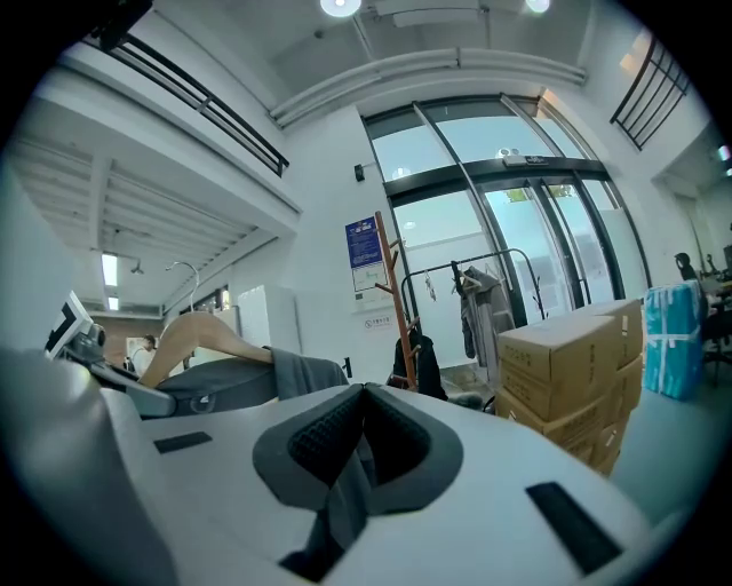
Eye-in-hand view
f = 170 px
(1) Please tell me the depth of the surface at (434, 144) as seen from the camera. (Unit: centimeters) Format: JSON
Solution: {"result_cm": 185.0}
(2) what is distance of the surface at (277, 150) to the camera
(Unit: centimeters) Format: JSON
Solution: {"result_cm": 191.3}
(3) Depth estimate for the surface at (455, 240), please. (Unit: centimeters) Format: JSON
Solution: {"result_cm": 173.4}
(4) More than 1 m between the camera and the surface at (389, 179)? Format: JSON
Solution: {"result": true}
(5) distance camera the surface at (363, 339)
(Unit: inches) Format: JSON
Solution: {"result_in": 60.2}
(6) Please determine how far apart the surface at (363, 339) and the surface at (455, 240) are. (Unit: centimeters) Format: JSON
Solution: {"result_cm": 143.4}
